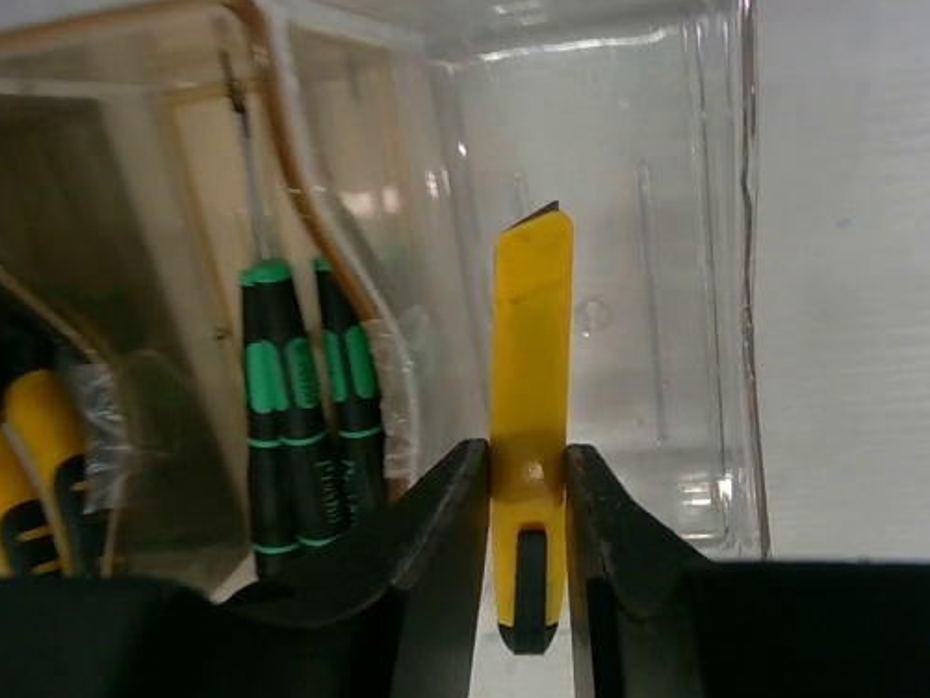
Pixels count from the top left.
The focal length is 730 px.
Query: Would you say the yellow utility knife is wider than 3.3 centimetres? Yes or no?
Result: No.
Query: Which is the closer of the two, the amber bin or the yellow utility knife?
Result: The yellow utility knife.
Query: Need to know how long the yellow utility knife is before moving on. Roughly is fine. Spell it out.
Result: Eight centimetres.
